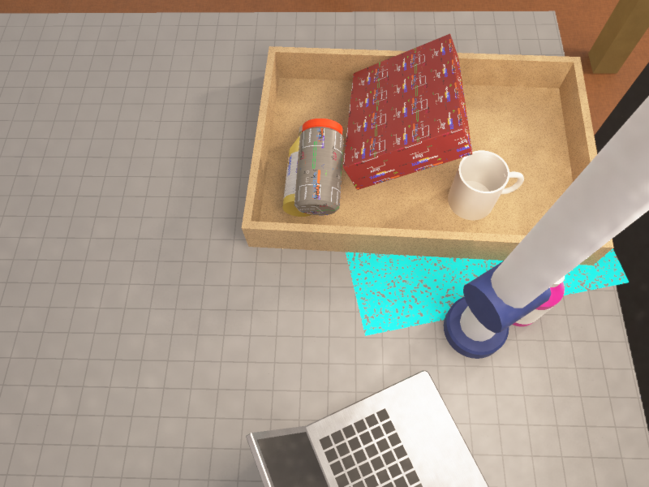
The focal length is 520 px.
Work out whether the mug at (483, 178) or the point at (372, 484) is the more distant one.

the mug at (483, 178)

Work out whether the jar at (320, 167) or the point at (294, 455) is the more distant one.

the jar at (320, 167)

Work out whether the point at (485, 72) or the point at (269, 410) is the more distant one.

the point at (485, 72)

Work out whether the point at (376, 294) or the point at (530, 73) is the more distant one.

the point at (530, 73)

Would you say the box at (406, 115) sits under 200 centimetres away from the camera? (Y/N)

Y

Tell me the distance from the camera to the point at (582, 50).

228.5 centimetres

